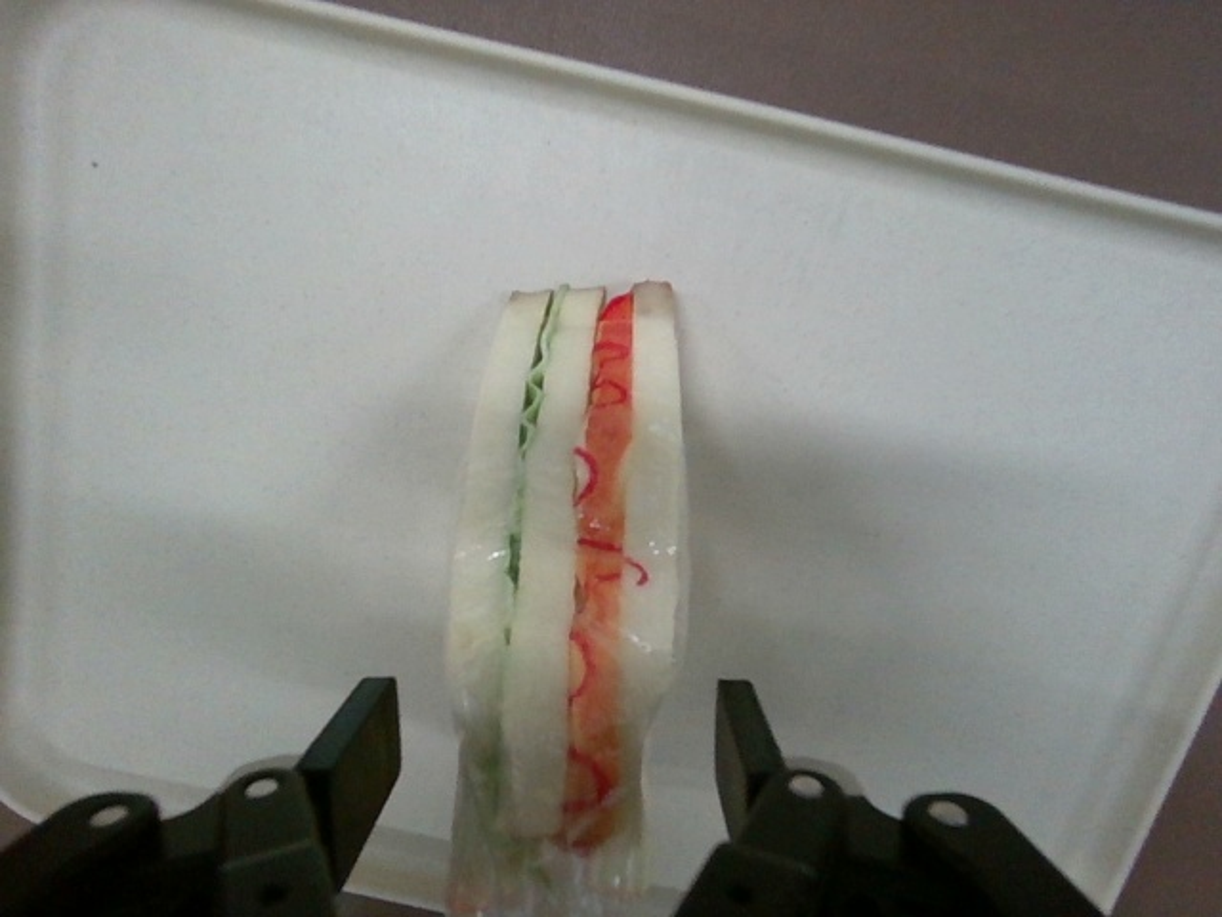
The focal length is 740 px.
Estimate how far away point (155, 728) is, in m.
0.249
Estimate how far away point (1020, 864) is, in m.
0.092
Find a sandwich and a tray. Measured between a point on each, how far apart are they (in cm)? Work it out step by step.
Sandwich: pixel (575, 554), depth ≈ 15.3 cm
Tray: pixel (955, 383), depth ≈ 21.2 cm
Gap across the image ≈ 11.4 cm
Depth gap = 21.2 - 15.3 = 5.9 cm
Straight-line distance = √(gap across the image² + depth gap²) = √(11.4² + 5.9²) = 12.8 cm
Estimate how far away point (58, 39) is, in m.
0.198
